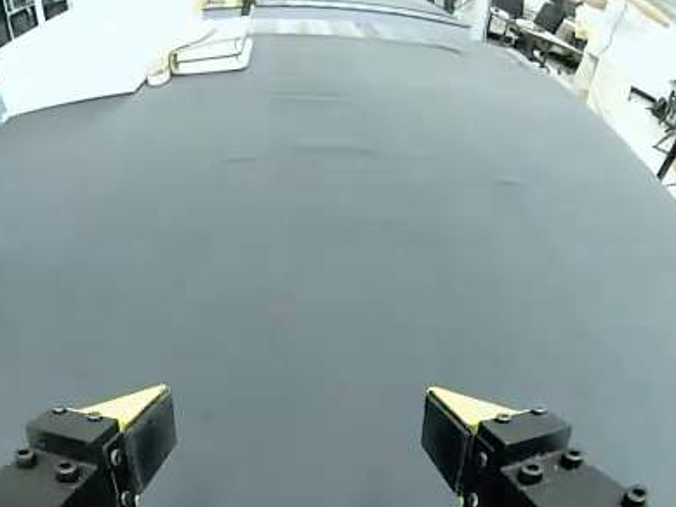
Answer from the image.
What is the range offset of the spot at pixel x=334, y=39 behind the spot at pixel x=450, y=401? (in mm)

Around 683 mm deeper.

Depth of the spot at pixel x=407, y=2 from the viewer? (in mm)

The depth is 1406 mm.

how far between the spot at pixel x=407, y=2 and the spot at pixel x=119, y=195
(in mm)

They're about 1643 mm apart.

